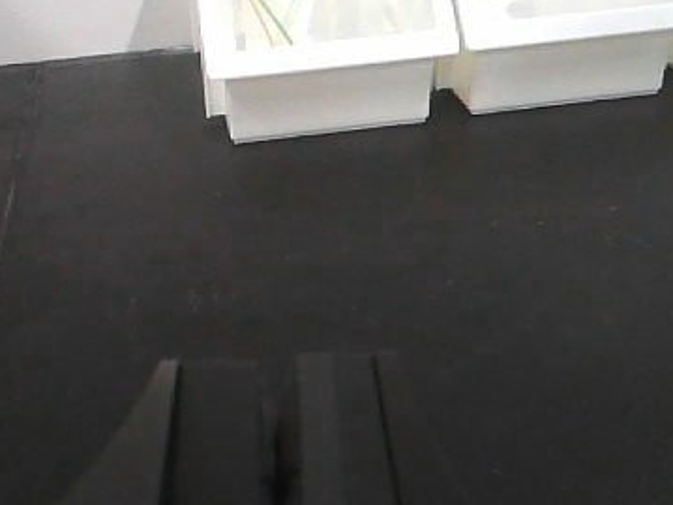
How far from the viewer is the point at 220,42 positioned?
1.789ft

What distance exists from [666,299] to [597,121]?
7.89 inches

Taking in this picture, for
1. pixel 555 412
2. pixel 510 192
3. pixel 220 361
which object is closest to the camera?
pixel 555 412

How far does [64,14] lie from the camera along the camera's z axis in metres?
0.74

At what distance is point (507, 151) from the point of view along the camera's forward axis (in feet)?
1.89

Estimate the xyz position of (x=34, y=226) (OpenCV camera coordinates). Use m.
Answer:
(-0.171, -0.015, 0.514)

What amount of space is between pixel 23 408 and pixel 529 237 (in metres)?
0.26

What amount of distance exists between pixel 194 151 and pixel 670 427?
0.34 meters

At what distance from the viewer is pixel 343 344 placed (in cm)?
41.6

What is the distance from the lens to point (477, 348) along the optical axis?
413 mm

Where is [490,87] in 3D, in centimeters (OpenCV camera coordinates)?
(10.1, -10.9, 61.5)

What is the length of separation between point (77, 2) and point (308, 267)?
0.40 m

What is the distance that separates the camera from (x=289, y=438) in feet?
0.34

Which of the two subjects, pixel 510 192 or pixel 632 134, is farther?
pixel 632 134

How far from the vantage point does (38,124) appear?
637 millimetres

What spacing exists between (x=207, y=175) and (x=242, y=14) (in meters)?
0.16

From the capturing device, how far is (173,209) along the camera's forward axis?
52.7cm

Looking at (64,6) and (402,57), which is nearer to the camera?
(402,57)

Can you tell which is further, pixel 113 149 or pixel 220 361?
pixel 113 149

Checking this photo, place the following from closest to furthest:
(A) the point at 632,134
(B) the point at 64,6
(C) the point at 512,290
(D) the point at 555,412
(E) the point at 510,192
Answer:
(D) the point at 555,412, (C) the point at 512,290, (E) the point at 510,192, (A) the point at 632,134, (B) the point at 64,6

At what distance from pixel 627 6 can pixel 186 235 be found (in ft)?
1.19

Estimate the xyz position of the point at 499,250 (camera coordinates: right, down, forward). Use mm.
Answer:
(83, -1, 479)

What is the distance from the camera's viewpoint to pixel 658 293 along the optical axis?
0.44 metres
